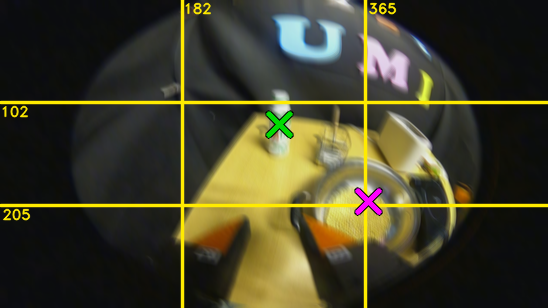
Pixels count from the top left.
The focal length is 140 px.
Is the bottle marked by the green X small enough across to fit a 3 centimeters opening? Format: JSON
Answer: {"answer": false}
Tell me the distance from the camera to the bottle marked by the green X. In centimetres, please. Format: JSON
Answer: {"answer_cm": 33.2}
